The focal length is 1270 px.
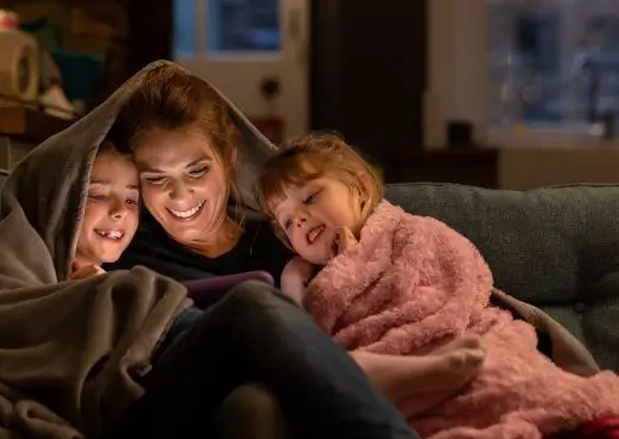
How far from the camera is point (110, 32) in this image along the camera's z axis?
178 inches

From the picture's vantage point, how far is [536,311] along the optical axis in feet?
6.70

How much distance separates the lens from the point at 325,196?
6.58 ft

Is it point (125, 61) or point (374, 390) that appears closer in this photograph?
point (374, 390)

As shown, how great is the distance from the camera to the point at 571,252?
87.2 inches

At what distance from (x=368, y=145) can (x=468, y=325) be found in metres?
2.33

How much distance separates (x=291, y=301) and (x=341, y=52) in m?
2.69

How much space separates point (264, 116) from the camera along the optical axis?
4.51 meters

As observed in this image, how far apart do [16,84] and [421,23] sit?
1.44 metres

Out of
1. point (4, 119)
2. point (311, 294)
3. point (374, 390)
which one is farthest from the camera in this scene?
point (4, 119)

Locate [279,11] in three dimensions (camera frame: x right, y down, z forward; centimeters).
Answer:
(-11, -75, 457)

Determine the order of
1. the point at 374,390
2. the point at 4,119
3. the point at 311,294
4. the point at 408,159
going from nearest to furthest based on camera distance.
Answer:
the point at 374,390 → the point at 311,294 → the point at 4,119 → the point at 408,159

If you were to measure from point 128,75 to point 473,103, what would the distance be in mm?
1246

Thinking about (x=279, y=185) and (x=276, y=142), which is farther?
(x=276, y=142)

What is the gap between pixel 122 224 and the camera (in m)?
2.05

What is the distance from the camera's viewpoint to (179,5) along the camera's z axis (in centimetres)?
462

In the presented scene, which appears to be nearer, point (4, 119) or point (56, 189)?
point (56, 189)

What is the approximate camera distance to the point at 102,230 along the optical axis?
2.03 m

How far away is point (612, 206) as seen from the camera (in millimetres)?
2238

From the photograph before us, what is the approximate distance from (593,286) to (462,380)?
1.79 ft

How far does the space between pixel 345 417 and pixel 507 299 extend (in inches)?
24.7

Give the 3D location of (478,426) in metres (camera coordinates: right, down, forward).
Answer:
(0.23, 0.28, 1.76)

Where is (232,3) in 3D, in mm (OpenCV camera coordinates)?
(-278, -785, 4592)
